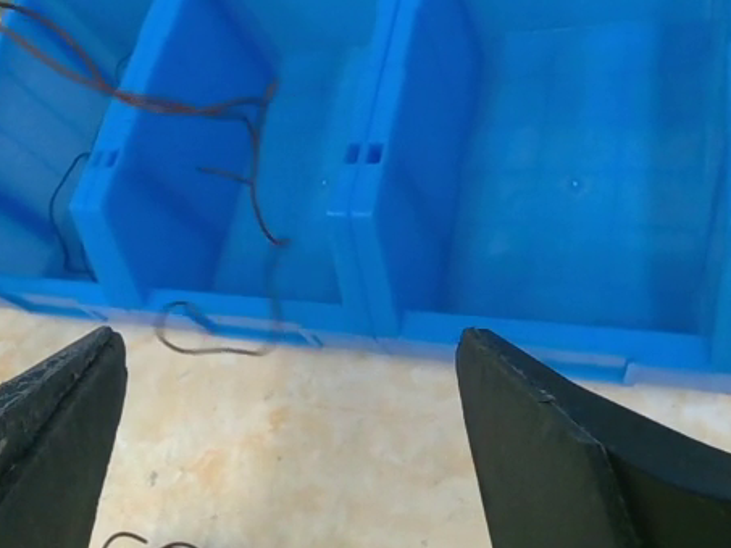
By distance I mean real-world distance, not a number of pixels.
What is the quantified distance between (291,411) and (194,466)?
6.6cm

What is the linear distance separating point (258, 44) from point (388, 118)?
0.208 m

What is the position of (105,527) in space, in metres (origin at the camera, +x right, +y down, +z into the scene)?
(-0.153, 0.149, 0.403)

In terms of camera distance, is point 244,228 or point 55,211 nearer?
point 244,228

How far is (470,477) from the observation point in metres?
0.347

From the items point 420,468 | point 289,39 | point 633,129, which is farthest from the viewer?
point 289,39

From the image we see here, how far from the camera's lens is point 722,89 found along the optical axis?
28.7 centimetres

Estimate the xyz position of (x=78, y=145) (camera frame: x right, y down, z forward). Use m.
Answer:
(-0.225, -0.100, 0.526)

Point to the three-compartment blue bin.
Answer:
[580, 344]

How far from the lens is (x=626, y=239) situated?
368 millimetres

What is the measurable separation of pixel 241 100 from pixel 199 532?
27.2 centimetres

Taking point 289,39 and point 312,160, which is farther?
point 289,39

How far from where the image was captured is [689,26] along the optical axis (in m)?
0.401

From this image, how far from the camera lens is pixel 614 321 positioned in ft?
1.159

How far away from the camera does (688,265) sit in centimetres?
35.1

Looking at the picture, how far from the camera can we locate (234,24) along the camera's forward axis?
0.450 m

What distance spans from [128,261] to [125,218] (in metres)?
0.024

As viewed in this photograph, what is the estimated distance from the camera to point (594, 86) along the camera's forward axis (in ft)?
1.345
